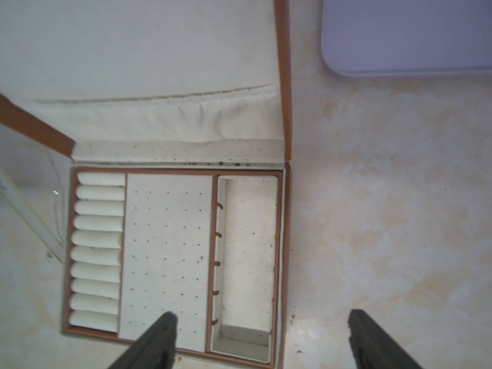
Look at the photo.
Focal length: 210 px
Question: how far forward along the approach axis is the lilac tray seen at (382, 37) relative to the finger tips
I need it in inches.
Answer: 7.9

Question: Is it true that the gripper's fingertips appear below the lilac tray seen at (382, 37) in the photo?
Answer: yes

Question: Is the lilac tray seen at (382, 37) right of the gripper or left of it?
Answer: right

